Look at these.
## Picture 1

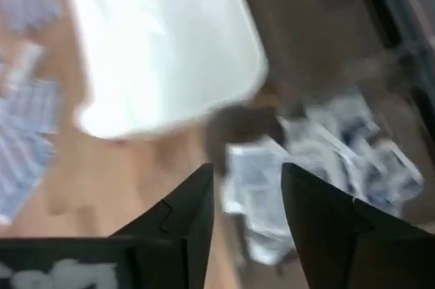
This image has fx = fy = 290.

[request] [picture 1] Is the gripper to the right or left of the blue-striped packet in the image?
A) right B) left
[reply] A
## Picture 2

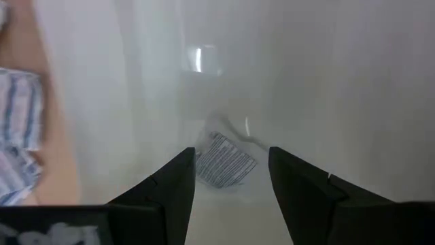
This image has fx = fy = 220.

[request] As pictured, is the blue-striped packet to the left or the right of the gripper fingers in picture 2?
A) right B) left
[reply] B
